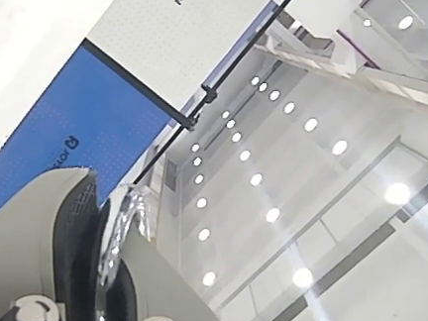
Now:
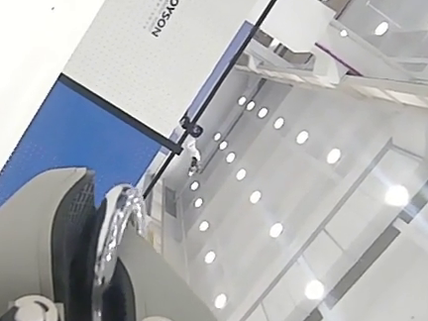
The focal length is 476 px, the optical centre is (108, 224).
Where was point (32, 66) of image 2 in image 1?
[65, 24]
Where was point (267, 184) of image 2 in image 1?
[269, 168]
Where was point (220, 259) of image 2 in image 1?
[214, 237]
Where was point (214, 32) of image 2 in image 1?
[238, 7]
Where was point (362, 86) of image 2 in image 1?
[377, 79]
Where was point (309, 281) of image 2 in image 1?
[299, 269]
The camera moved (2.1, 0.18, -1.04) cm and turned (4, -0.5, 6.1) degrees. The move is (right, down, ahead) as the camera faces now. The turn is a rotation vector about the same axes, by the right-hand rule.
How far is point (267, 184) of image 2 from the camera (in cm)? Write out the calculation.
Same point in image 1: (269, 168)
Lens distortion: small
With the camera's turn undone = (269, 168) rotated by (-4, 0.5, -6.1) degrees = (267, 184)
Parallax in x = 267 - 267 = 0 px, too small to triangulate
Depth ≈ 1117.2 cm
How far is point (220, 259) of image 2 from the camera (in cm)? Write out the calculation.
Same point in image 1: (214, 237)
Lens distortion: small
With the camera's turn undone = (214, 237) rotated by (-4, 0.5, -6.1) degrees = (221, 259)
Parallax in x = 221 - 220 = 1 px, too small to triangulate
Depth ≈ 1116.1 cm
